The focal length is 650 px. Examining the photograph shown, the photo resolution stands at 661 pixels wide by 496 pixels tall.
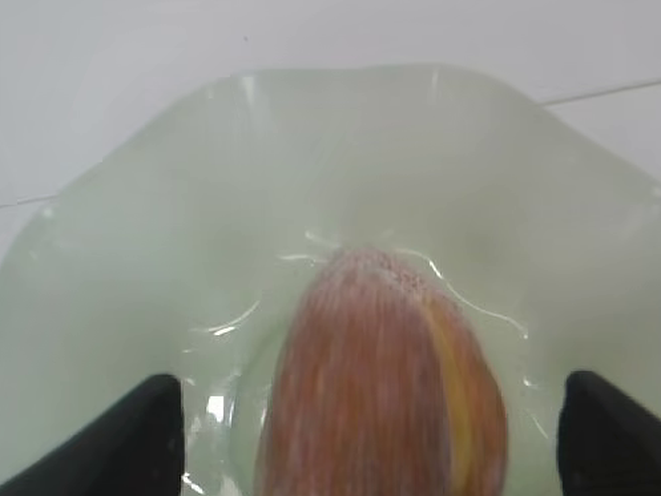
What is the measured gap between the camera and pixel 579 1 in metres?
0.262

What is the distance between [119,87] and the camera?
265mm

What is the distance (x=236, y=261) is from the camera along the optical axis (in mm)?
228

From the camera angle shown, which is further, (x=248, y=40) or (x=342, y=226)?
(x=248, y=40)

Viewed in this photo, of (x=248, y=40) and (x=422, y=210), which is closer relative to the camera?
(x=422, y=210)

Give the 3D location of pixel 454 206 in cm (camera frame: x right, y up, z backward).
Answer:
(4.3, 1.4, -22.4)

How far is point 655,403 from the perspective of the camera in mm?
190

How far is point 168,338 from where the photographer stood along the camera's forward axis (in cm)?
22.2

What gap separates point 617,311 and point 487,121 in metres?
0.075

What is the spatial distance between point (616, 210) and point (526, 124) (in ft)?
0.137

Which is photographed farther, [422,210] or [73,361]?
[422,210]

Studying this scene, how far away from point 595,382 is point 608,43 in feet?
0.624

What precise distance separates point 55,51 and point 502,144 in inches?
7.17

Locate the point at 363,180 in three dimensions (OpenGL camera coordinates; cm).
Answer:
(1.2, 2.4, -22.6)

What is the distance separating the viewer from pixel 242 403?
0.715ft

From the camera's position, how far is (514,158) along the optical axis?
213 millimetres

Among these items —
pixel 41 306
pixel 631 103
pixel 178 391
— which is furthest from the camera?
pixel 631 103

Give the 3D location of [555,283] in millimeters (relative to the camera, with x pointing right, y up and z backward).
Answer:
(76, -12, -218)

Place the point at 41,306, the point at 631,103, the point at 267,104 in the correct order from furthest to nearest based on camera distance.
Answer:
1. the point at 631,103
2. the point at 267,104
3. the point at 41,306

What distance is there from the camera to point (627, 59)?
0.832 ft

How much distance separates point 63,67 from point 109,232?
3.91 inches

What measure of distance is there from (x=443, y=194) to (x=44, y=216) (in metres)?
0.127

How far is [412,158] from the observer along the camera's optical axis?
0.222 m
